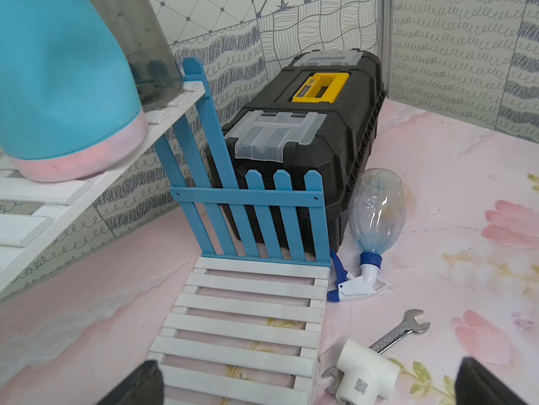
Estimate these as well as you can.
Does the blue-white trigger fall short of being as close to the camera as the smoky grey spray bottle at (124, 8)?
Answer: Yes
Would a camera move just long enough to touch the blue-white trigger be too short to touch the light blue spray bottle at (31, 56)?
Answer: No
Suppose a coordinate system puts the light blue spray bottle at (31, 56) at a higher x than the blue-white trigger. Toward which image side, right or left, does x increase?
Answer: Left
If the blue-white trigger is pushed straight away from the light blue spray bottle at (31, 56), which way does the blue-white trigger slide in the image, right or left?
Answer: Right
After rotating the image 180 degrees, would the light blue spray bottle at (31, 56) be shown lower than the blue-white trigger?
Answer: Yes
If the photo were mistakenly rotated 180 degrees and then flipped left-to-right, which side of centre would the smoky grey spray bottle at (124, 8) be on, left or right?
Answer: Left
